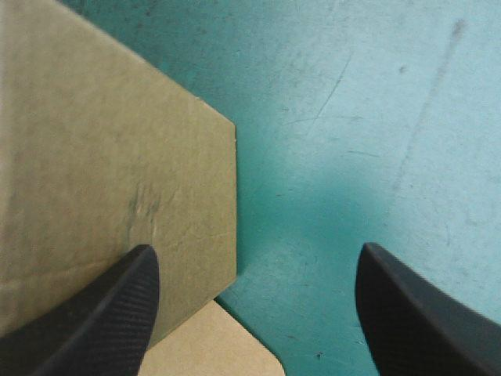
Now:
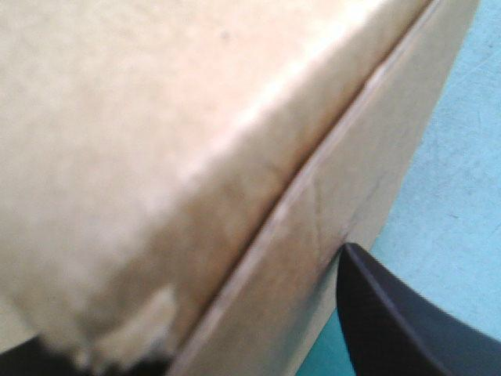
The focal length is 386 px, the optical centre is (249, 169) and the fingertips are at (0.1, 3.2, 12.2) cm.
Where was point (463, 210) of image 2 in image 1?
[292, 101]
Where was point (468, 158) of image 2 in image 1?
[292, 50]
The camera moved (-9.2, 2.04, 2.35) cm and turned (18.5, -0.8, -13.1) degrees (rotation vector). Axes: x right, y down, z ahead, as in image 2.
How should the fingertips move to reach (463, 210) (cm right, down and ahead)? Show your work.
Match in image 1: (292, 101)
Lens distortion: small
With the camera's turn undone = (292, 101) rotated by (-18.5, 0.8, 13.1) degrees = (297, 238)
Shift in x = 297 - 463 = -166 px
Pixels from centre = 297 - 249 = 48 px
Depth = (focal length * move right - pixels from centre * move ahead) / shift = (386 * (-9.2) - 48 * 2.35) / (-166) = (-3551.2 - 112.8) / (-166) = -3664 / (-166) = 22.1 cm
Right of the camera = (x - centre x) * depth / focal length = (463 - 249) * 22.1 / 386 = 12.3 cm
Down from the camera = (y - centre y) * depth / focal length = (210 - 169) * 22.1 / 386 = 2.3 cm
Offset = (right, down, depth) - fingertips = (12.3, 2.3, 22.1) - (0.1, 3.2, 12.2) = (12.2, -0.9, 9.9) cm
Is that point where the fingertips would close? no
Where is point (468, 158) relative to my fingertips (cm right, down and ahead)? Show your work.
Match in image 1: (292, 50)
Lens distortion: small
With the camera's turn undone = (292, 50) rotated by (-18.5, 0.8, 13.1) degrees = (307, 190)
Shift in x = 307 - 468 = -161 px
Pixels from centre = 307 - 249 = 58 px
Depth = (focal length * move right - pixels from centre * move ahead) / shift = (386 * (-9.2) - 58 * 2.35) / (-161) = (-3551.2 - 136.3) / (-161) = -3687.5 / (-161) = 22.9 cm
Right of the camera ≈ 12.8 cm
Down from the camera ≈ -0.7 cm
Offset = (right, down, depth) - fingertips = (12.8, -0.7, 22.9) - (0.1, 3.2, 12.2) = (12.7, -3.9, 10.7) cm
Is that point where the fingertips would close? no
